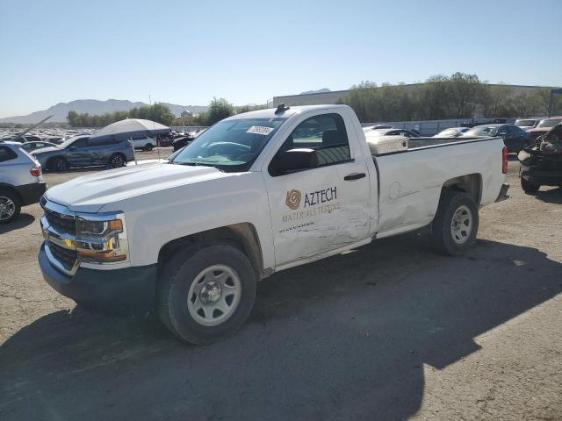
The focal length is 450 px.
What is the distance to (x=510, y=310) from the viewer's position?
4375mm

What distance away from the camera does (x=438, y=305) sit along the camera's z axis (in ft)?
14.8

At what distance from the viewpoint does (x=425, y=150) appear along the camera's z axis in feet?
18.0

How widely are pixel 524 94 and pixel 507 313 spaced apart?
224ft

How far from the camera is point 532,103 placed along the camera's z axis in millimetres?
61656

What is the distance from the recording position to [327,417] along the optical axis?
112 inches

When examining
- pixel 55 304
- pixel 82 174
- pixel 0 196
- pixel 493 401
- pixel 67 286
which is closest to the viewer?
pixel 493 401

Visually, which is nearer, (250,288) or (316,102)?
(250,288)

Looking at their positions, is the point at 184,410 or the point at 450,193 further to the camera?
the point at 450,193

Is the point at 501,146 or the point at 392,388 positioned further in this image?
the point at 501,146

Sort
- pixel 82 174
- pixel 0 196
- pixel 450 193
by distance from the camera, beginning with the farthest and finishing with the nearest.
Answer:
pixel 82 174 → pixel 0 196 → pixel 450 193

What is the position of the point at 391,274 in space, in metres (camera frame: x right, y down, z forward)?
(1.33, 0.78, 5.43)

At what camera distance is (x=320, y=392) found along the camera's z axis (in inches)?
123

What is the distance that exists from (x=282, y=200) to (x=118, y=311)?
167 cm

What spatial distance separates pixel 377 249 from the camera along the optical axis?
645cm

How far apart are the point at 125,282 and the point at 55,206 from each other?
102 cm

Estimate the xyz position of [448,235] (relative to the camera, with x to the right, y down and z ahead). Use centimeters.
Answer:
(218, 33, 587)

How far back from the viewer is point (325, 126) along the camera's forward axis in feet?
15.5

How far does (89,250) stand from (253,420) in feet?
5.71

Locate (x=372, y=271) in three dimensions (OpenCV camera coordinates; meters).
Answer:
(1.13, 0.75, 5.57)

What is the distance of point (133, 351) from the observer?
3812 mm

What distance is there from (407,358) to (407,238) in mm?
3627

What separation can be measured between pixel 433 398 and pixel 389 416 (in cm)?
38
